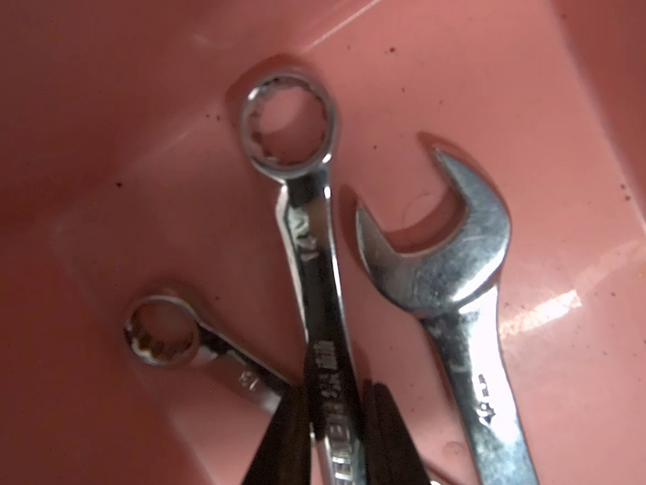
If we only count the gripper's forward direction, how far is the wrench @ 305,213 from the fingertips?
1.0 cm.
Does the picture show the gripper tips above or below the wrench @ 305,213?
Below.
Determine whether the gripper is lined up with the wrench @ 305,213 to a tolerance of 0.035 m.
No.
